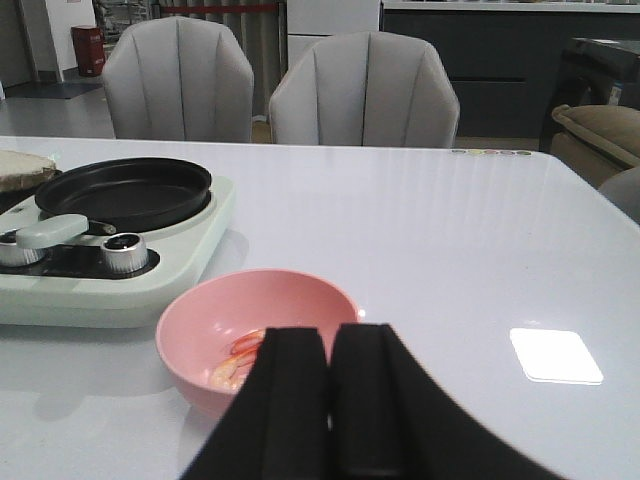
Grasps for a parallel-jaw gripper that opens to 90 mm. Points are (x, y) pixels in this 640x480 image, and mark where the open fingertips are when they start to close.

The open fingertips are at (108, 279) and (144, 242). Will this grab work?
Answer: Yes

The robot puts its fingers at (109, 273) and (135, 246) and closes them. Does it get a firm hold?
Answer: Yes

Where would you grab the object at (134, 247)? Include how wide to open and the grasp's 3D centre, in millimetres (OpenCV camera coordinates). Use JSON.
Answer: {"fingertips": [[88, 265], [162, 253]], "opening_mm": 54, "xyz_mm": [-150, 24, 389]}

